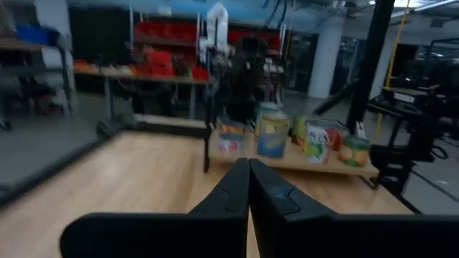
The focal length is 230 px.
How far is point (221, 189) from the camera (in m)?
0.074
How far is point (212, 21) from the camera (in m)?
2.514
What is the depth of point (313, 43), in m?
4.940
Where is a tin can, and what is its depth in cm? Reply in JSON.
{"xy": [354, 150], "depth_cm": 53.5}
